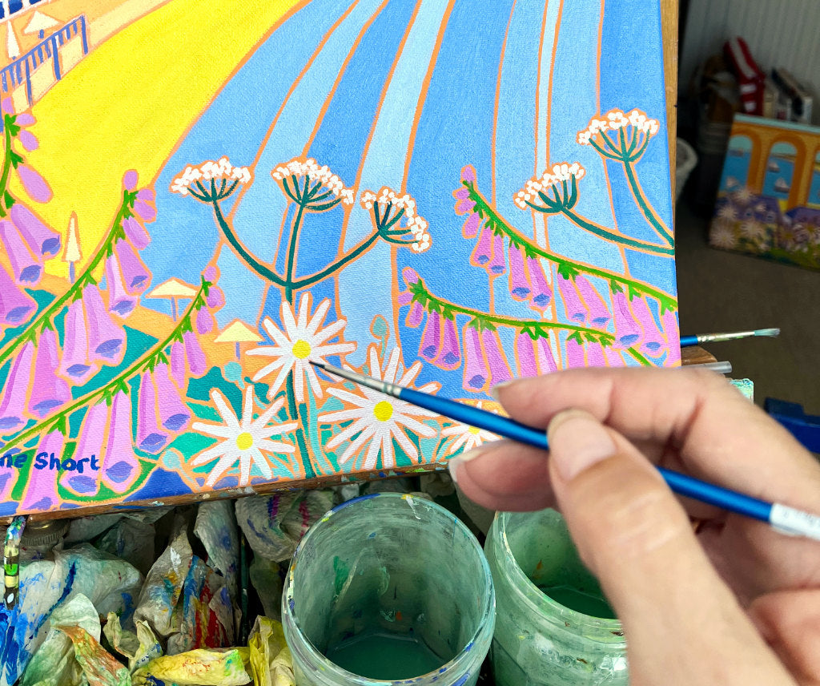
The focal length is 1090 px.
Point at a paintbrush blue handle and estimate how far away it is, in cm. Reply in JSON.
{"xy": [540, 441], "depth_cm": 38.4}
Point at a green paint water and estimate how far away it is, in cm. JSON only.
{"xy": [384, 655], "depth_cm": 46.9}
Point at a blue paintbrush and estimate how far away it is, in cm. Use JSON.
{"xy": [725, 336], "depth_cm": 50.6}
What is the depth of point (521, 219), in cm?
47.6
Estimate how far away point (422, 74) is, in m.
0.452
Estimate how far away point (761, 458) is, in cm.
38.1
